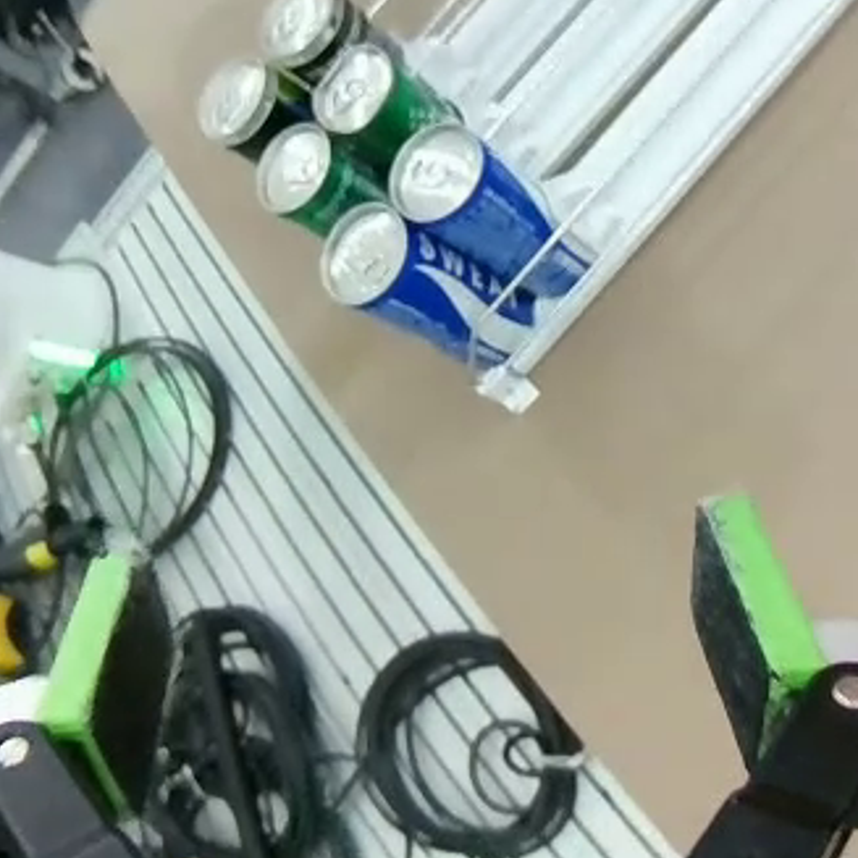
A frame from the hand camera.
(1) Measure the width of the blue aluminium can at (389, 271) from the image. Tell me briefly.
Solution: That'd be about 4.6 cm.
